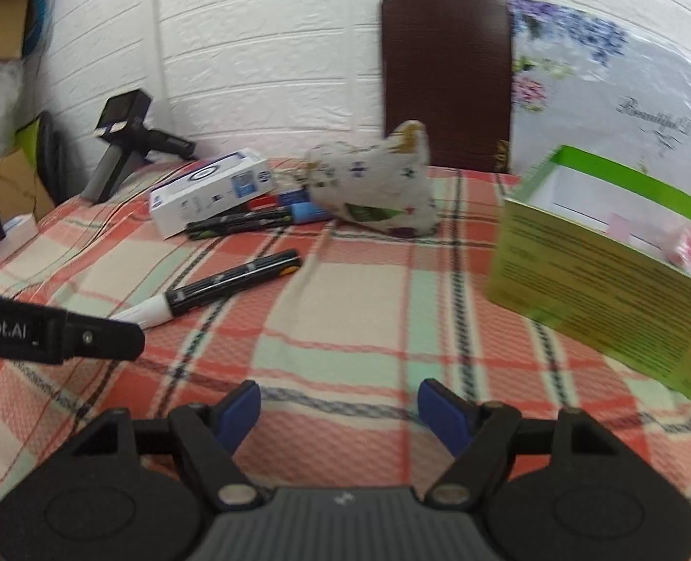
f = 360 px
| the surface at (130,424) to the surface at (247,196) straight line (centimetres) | 27.2 |
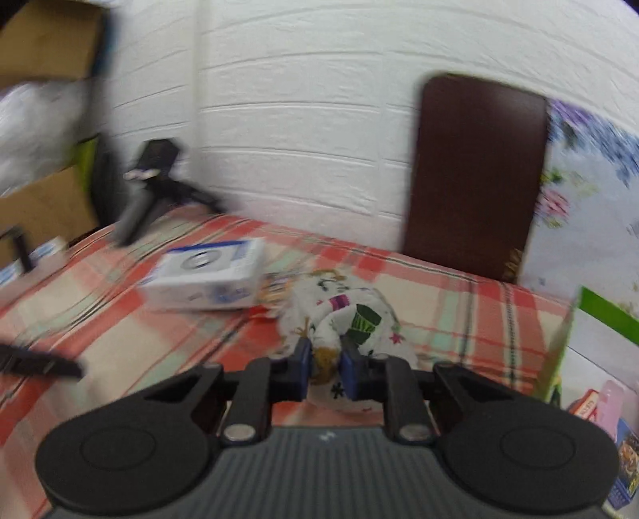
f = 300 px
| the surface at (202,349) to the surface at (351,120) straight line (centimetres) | 33.3 |
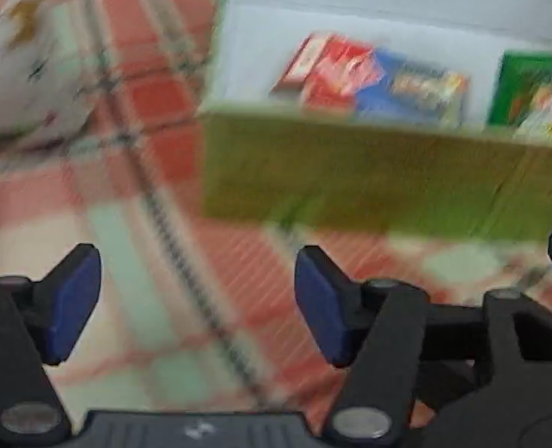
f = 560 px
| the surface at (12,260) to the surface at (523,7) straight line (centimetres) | 38.5 |
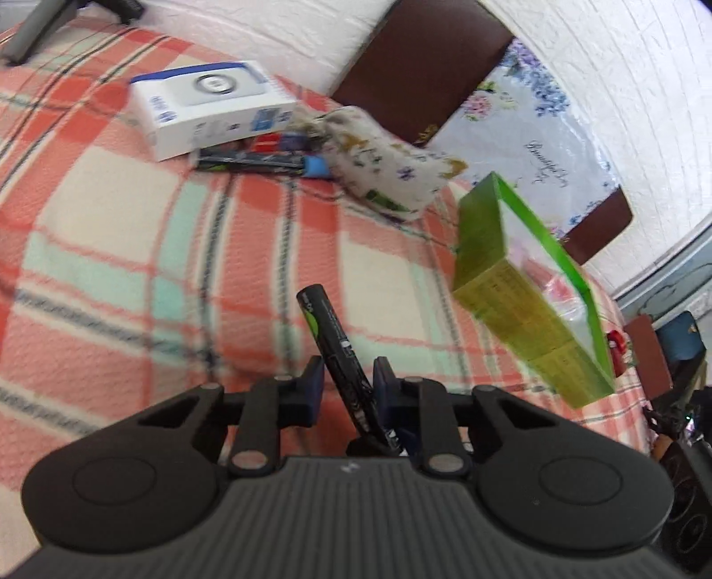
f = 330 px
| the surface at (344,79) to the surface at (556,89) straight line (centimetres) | 35.0 |
